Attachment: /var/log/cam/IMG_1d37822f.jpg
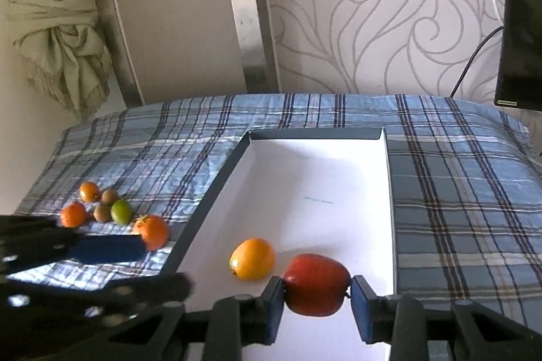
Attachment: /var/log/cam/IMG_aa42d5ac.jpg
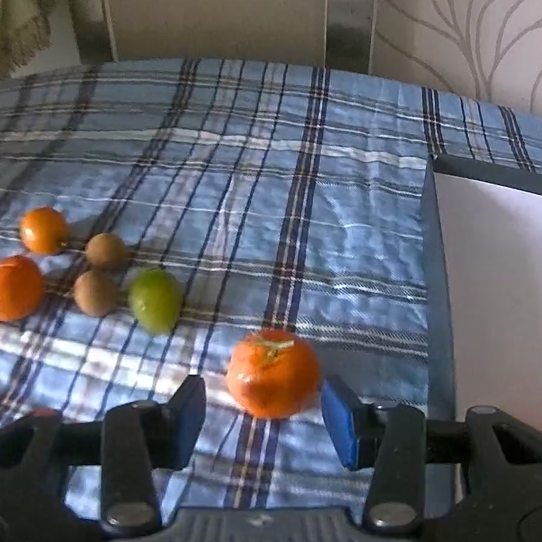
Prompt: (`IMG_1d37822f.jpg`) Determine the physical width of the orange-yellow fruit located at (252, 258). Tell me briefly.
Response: Somewhere near 3.6 cm.

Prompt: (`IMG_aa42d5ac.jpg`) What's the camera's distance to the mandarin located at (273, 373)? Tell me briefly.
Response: 17.7 cm.

